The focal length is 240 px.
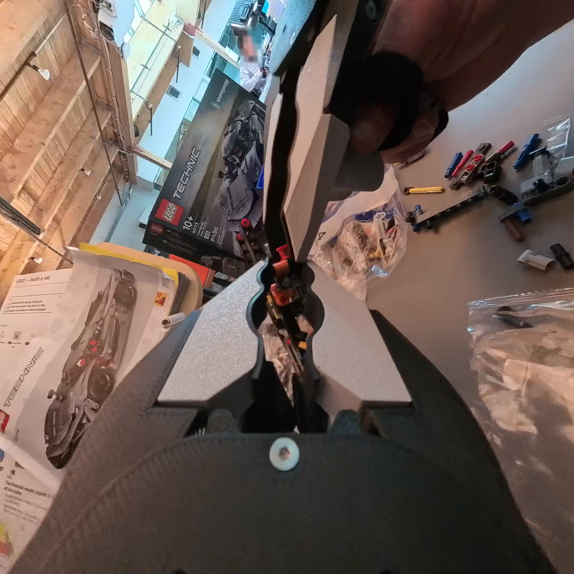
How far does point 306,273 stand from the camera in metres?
0.127

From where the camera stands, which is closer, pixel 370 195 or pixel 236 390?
pixel 236 390

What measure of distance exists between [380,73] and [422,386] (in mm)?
125

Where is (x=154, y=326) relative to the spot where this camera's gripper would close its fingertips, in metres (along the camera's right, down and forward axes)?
(-0.161, 0.063, 0.140)

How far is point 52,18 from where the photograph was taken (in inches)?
125.77

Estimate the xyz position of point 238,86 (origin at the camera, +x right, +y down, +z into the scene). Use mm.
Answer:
(-110, -454, 545)

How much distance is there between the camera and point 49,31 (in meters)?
3.241

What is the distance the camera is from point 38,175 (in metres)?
4.059

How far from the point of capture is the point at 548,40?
191mm

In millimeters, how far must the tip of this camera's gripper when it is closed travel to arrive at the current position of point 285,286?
24

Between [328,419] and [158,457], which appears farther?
[328,419]

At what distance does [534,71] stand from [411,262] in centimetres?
17.2

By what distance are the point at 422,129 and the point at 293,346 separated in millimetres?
146

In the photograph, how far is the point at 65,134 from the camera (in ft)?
14.123

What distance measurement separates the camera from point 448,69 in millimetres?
123

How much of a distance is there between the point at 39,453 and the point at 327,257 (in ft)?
1.362

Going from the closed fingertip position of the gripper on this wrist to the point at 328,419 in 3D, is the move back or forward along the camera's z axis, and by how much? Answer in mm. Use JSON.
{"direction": "back", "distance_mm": 64}

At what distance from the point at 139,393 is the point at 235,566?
0.045m

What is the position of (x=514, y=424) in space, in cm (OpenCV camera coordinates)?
(12.6, 7.6, 13.3)

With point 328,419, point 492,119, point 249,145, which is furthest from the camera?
point 249,145

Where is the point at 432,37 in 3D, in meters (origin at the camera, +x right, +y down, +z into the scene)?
(0.064, -0.111, 0.107)

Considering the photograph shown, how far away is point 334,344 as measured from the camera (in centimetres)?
7.9

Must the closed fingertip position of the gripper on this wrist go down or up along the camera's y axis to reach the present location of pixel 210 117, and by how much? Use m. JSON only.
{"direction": "up", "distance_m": 0.341}

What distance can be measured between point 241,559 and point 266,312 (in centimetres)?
8.0

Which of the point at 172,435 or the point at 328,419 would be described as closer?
the point at 172,435

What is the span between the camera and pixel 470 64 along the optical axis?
128 mm

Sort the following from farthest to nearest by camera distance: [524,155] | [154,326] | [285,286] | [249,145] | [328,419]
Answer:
[249,145]
[154,326]
[524,155]
[285,286]
[328,419]
